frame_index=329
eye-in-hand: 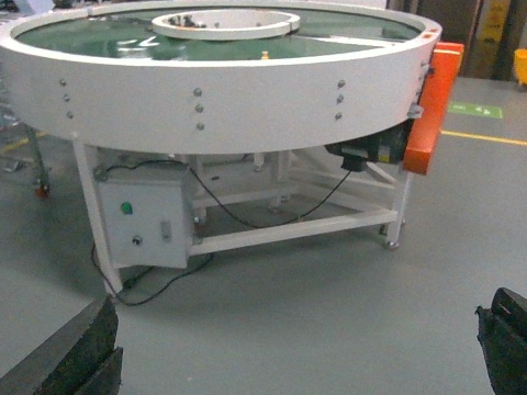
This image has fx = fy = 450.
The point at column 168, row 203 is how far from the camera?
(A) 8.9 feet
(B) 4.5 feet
(B) 4.5 feet
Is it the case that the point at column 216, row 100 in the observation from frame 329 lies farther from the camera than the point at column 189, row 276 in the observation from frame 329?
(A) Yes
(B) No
(B) No
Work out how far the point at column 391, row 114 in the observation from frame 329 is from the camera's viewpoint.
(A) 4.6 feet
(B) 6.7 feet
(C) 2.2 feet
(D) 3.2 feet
(A) 4.6 feet
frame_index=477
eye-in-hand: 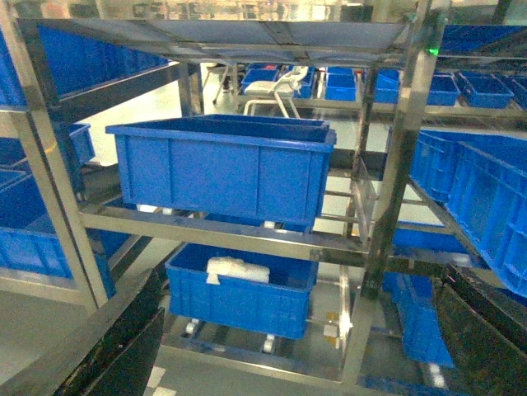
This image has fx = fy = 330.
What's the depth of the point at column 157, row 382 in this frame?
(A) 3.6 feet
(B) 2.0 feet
(A) 3.6 feet
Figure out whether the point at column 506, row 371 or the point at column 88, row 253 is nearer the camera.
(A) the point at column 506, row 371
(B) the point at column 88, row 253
(A) the point at column 506, row 371
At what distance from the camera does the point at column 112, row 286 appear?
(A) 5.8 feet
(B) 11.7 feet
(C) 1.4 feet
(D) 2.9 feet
(D) 2.9 feet
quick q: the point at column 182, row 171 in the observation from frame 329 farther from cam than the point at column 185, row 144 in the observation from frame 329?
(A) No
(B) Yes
(B) Yes
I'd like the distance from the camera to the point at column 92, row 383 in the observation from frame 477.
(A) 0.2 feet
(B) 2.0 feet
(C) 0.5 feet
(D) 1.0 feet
(A) 0.2 feet
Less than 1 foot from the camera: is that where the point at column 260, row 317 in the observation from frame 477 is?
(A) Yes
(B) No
(B) No
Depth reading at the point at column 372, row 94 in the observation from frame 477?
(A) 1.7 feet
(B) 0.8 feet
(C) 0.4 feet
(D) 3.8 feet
(D) 3.8 feet
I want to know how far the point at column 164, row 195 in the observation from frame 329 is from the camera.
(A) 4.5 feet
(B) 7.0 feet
(A) 4.5 feet
